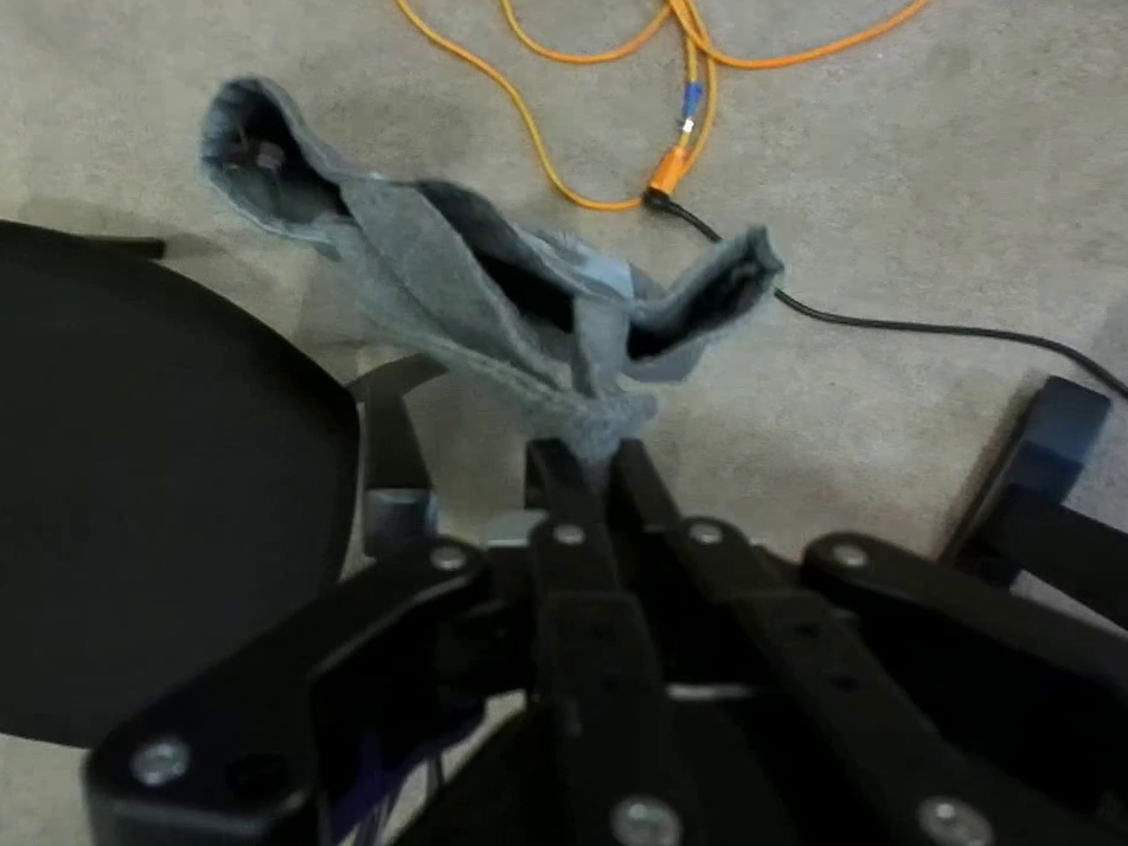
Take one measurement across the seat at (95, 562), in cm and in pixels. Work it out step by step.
Real span ≈ 45.0 cm
Edges: (59, 743), (155, 265)
Span in pixels = √((155 − 59)² + (743 − 265)²) = 488 px
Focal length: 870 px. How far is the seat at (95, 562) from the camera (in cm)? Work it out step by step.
Distance from the camera = focal length × real span ÷ span in pixels = 870 × 45.0 ÷ 488 = 80.2 cm
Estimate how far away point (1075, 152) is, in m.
1.045
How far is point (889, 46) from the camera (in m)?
1.048
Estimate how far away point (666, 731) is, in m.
0.080
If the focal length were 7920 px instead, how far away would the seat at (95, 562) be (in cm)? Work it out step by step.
Distance from the camera = focal length × real span ÷ span in pixels = 7920 × 45.0 ÷ 488 = 730.3 cm
